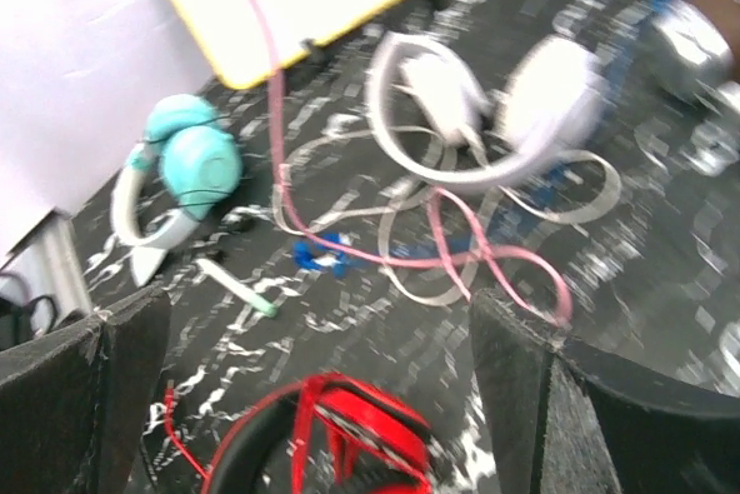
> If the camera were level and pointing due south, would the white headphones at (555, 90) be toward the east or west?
west
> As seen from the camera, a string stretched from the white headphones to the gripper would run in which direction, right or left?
left
